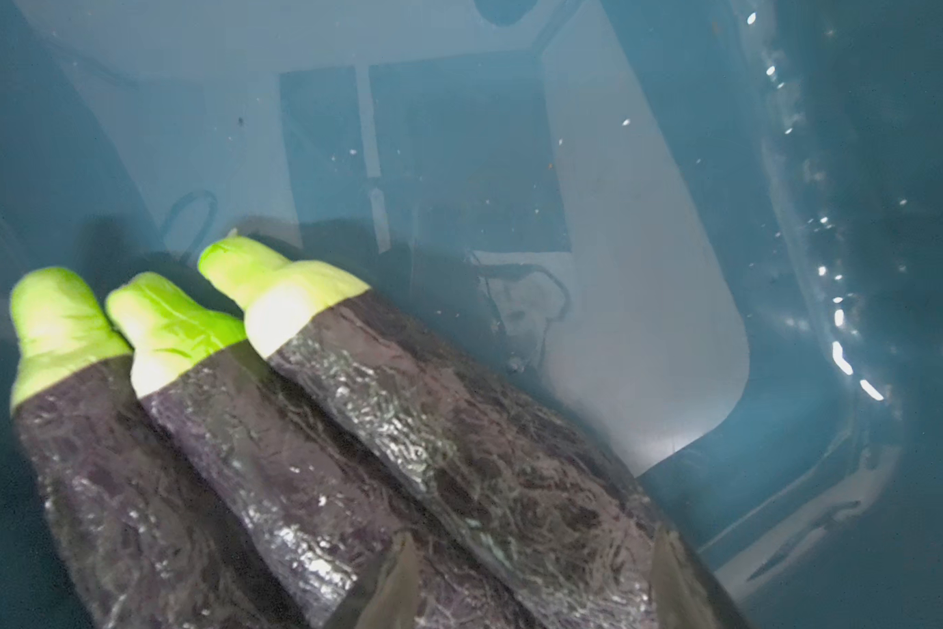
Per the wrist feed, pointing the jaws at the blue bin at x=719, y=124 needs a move up.
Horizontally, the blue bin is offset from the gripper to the right.
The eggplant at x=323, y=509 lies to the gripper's left.
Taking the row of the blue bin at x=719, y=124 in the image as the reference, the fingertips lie below it.
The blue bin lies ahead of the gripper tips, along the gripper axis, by 9.2 cm.
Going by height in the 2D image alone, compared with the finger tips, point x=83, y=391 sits higher.
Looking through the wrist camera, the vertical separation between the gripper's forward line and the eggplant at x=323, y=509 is 0.3 cm up.
